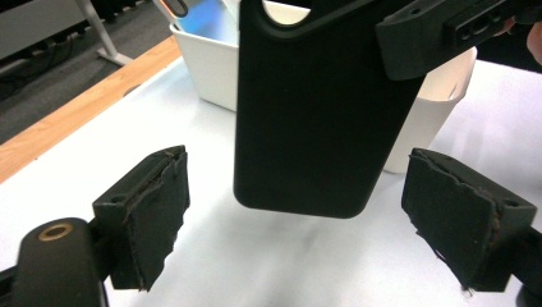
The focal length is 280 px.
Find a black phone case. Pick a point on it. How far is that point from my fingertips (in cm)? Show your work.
Where the fingertips would meet: at (294, 172), depth ≈ 11.4 cm
Black phone case: at (322, 105), depth ≈ 12.0 cm
Ahead = object depth − fingertip depth = 12.0 − 11.4 = 0.6 cm
Right of the fingertips ≈ 1.3 cm
Down from the fingertips ≈ -2.8 cm
Straight-line distance = √(ahead² + right² + down²) = √(0.6² + 1.3² + (-2.8)²) = 3.1 cm
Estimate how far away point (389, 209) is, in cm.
24.2
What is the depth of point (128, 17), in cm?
201.9
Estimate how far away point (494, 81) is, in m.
0.340
